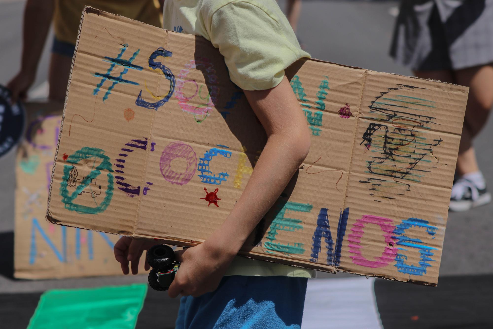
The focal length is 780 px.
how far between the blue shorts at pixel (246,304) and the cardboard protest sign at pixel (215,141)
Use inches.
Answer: 9.6 inches
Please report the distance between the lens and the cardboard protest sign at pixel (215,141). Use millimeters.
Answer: 1161 millimeters
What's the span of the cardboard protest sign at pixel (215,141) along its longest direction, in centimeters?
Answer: 58.5 centimeters
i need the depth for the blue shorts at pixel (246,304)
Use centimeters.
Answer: 113.9 centimeters
